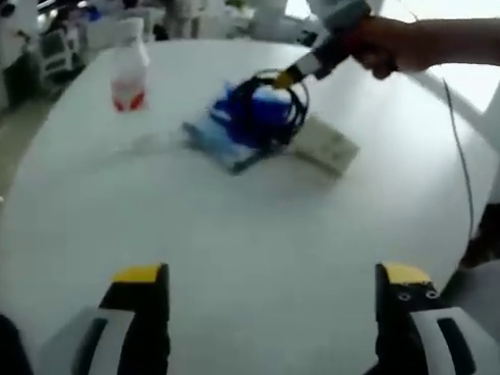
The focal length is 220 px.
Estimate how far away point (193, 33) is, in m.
2.279
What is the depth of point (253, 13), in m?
2.463
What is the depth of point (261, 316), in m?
0.156
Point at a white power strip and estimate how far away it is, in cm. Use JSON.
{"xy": [318, 141], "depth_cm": 28.5}
